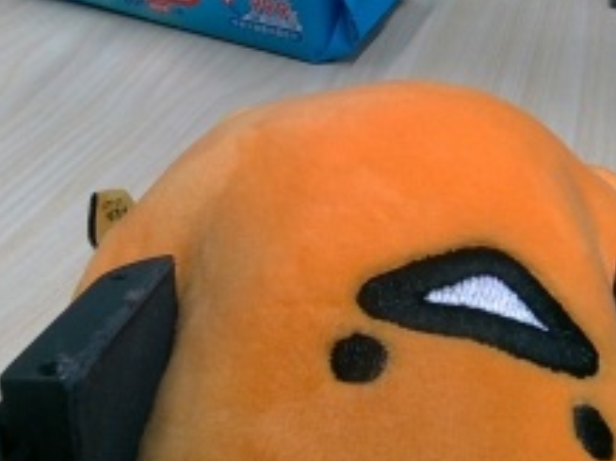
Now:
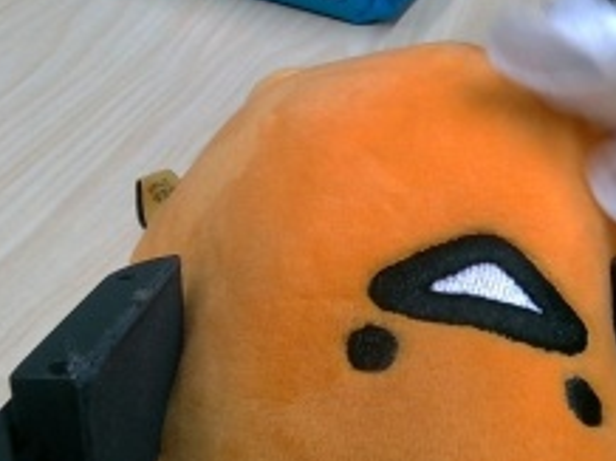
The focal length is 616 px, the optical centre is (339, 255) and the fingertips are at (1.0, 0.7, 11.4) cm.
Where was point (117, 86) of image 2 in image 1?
[61, 130]
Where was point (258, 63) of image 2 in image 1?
[210, 105]
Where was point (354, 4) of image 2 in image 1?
[310, 43]
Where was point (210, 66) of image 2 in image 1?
[161, 108]
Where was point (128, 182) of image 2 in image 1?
[66, 227]
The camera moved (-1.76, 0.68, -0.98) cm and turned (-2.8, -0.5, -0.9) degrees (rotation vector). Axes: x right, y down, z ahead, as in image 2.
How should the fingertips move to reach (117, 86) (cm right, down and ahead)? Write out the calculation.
In image 1: (61, 130)
Lens distortion: small
Without the rotation = (61, 130) rotated by (2.8, 0.5, 0.9) degrees = (67, 95)
Shift in x = 67 − 117 = -50 px
Pixels from centre = 67 − 339 = -272 px
Depth = (focal length × move right − pixels from centre × move ahead) / shift = (616 × (-1.76) − (-272) × (-0.98)) / (-50) = (-1084.16 − 266.56) / (-50) = -1350.72 / (-50) = 27.0 cm
Right of the camera = (x − centre x) × depth / focal length = (117 − 339) × 27.0 / 616 = -9.7 cm
Down from the camera = (y − centre y) × depth / focal length = (86 − 255) × 27.0 / 616 = -7.4 cm
From the fingertips = (right, down, depth) − fingertips = (-9.7, -7.4, 27.0) − (1.0, 0.7, 11.4) = (-10.7, -8.1, 15.6) cm
Between the fingers? no
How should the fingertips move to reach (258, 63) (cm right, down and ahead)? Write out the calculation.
In image 1: (210, 105)
Lens distortion: small
Without the rotation = (210, 105) rotated by (2.8, 0.5, 0.9) degrees = (217, 71)
Shift in x = 217 − 258 = -41 px
Pixels from centre = 217 − 339 = -122 px
Depth = (focal length × move right − pixels from centre × move ahead) / shift = (616 × (-1.76) − (-122) × (-0.98)) / (-41) = (-1084.16 − 119.56) / (-41) = -1203.72 / (-41) = 29.4 cm
Right of the camera = (x − centre x) × depth / focal length = (258 − 339) × 29.4 / 616 = -3.9 cm
Down from the camera = (y − centre y) × depth / focal length = (63 − 255) × 29.4 / 616 = -9.2 cm
From the fingertips = (right, down, depth) − fingertips = (-3.9, -9.2, 29.4) − (1.0, 0.7, 11.4) = (-4.9, -9.9, 18.0) cm
Between the fingers? no
